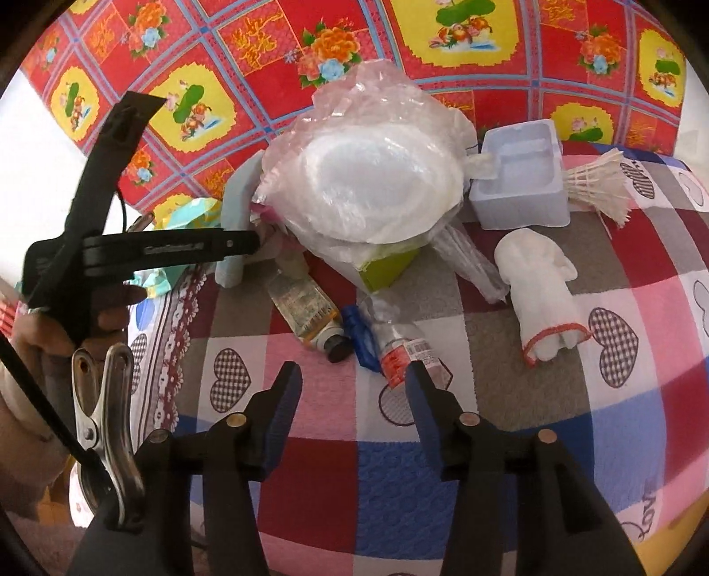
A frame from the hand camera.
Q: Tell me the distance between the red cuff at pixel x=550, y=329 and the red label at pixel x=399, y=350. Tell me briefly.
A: approx 8.3 centimeters
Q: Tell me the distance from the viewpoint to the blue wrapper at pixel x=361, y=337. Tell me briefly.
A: The blue wrapper at pixel x=361, y=337 sits about 17.6 centimeters away.
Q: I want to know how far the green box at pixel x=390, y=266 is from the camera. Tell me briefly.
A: Somewhere near 18.0 centimeters.
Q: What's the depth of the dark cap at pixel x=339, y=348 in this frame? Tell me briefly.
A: 17.2 centimeters.
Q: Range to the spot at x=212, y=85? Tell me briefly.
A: Approximately 19.0 centimeters.
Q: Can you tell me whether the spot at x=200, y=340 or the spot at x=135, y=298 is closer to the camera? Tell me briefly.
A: The spot at x=135, y=298, it seems.
